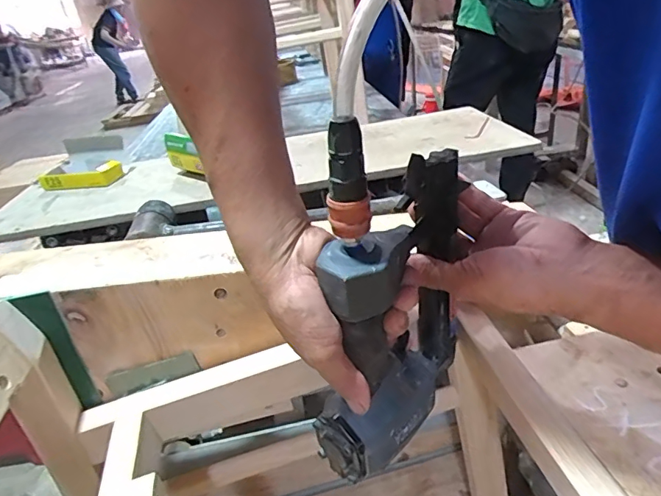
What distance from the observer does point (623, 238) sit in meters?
0.33

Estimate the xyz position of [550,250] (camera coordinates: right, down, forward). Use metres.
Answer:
(0.151, 0.002, 0.334)

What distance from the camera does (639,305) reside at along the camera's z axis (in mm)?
289

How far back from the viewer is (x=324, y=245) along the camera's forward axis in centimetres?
34.6

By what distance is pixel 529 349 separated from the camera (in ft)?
1.40

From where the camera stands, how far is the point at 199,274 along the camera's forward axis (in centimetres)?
45.4

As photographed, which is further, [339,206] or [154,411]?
[154,411]

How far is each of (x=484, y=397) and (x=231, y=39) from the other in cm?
46.1

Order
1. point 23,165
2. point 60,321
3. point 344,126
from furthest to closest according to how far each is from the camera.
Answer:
point 23,165, point 60,321, point 344,126

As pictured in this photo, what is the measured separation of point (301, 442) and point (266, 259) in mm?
290

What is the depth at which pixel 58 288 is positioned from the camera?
433mm

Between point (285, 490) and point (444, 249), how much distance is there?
0.59m

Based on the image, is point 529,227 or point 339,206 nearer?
point 339,206

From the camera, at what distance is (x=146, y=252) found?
0.49 metres

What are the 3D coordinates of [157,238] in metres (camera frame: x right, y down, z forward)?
(-0.184, -0.011, 0.517)

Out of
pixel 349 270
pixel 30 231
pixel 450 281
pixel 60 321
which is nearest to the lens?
pixel 349 270

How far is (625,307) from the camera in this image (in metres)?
0.29

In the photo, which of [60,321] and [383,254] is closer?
[383,254]

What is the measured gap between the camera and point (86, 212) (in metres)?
0.68

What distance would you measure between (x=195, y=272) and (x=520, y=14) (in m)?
1.36

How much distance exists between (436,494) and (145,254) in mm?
587

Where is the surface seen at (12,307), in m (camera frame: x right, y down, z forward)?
(-0.273, 0.051, 0.416)

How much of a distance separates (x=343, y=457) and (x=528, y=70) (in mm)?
1544
